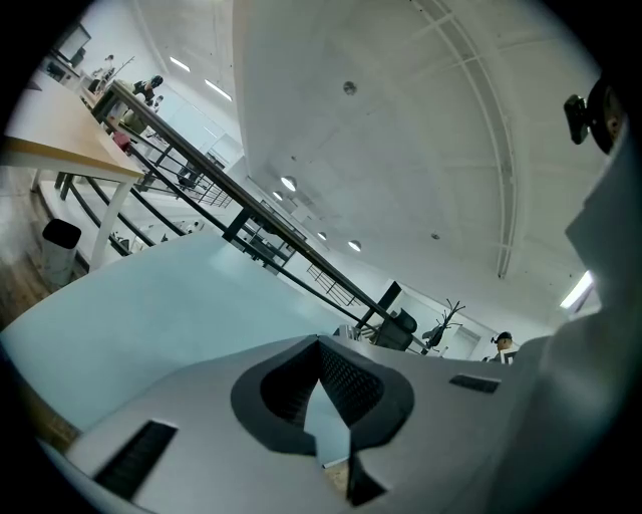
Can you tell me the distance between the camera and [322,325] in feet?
2.281

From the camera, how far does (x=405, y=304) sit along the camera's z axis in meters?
4.999

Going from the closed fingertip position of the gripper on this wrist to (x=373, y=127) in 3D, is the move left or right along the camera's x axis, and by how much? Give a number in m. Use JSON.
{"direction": "right", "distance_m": 0.956}

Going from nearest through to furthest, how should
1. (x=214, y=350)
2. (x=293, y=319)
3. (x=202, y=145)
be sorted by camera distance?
(x=214, y=350), (x=293, y=319), (x=202, y=145)

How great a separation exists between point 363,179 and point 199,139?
478.1cm

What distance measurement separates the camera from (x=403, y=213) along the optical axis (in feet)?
11.394

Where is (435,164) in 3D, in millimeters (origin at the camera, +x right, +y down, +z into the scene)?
(2047, -1640, 2087)

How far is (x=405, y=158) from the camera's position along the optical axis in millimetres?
2387

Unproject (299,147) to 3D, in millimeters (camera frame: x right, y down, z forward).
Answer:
(-586, -2888, 3507)

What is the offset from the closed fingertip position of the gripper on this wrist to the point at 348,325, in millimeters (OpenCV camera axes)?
(92, 205, 413)

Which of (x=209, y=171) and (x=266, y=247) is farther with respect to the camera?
(x=266, y=247)

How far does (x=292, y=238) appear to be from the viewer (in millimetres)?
921

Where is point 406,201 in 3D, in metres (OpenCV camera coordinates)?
(1.991, -1.269, 3.160)

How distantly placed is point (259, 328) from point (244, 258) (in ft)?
1.593

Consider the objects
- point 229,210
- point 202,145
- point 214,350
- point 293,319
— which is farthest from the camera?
point 229,210

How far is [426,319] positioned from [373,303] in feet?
14.845

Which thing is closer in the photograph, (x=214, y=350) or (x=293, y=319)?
(x=214, y=350)

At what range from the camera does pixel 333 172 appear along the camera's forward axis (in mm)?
3785

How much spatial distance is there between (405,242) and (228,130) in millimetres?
6387

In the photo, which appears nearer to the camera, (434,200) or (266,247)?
(434,200)

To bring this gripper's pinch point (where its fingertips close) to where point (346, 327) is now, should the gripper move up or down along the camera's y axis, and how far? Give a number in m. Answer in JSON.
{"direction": "down", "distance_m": 0.207}

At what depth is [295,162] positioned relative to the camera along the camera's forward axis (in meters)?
4.105

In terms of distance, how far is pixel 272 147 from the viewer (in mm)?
3785

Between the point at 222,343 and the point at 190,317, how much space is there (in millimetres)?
75

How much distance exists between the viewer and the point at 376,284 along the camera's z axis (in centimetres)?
522.5

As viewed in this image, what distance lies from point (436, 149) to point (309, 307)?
3.075 m

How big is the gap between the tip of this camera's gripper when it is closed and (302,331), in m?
0.454
